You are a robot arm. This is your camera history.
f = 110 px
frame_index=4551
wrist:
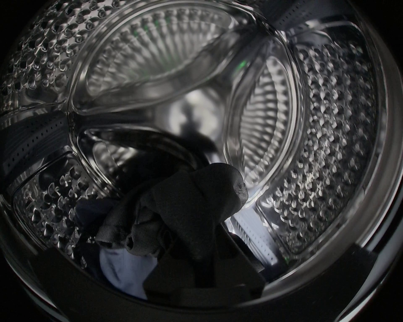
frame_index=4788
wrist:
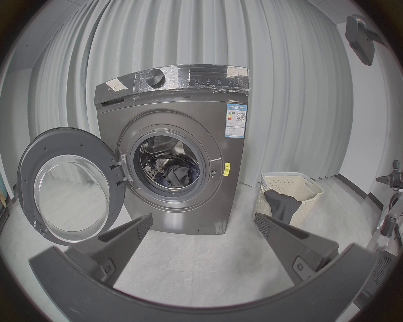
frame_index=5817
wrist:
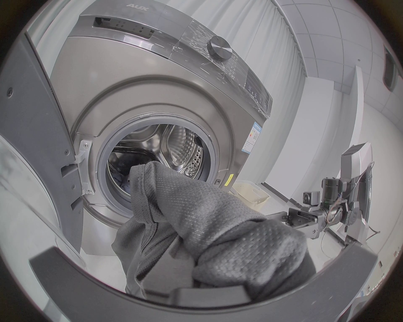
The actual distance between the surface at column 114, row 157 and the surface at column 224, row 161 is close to 0.50 m.
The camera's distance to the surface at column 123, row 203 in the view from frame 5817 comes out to 0.26 m.
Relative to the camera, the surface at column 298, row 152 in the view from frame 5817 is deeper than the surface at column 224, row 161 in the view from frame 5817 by 1.38 m.
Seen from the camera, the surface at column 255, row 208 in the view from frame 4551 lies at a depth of 0.25 m.
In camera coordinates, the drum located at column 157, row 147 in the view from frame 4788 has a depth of 0.69 m.
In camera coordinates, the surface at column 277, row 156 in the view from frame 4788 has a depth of 0.90 m.
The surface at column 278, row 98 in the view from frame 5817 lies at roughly 1.17 m from the camera.
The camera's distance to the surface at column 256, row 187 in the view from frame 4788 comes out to 1.04 m.
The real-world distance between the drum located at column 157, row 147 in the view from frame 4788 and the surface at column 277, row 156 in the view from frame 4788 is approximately 1.03 m.
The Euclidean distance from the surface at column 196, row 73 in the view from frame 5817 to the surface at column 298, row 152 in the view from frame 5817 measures 2.52 m.
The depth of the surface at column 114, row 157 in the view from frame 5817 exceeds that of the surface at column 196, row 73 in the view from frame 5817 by 0.26 m.
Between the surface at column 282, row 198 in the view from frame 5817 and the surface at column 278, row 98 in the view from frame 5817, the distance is 1.93 m.
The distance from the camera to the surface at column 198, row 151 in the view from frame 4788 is 0.38 m.
